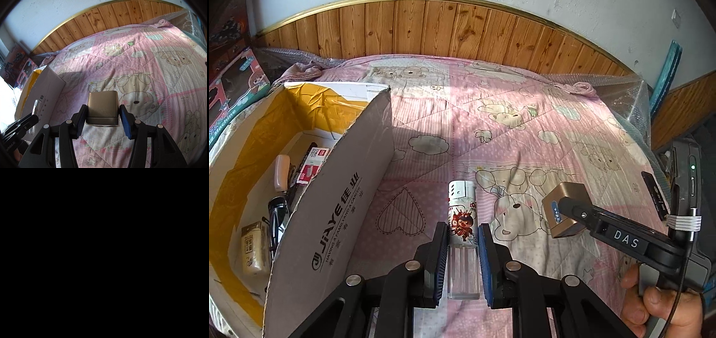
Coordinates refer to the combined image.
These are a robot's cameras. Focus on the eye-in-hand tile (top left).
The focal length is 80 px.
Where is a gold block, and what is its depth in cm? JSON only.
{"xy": [102, 107], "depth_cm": 10.9}
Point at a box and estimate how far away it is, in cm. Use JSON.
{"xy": [49, 82], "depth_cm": 25.0}
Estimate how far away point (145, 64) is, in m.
0.23
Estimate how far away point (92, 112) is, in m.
0.11
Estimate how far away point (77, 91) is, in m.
0.27
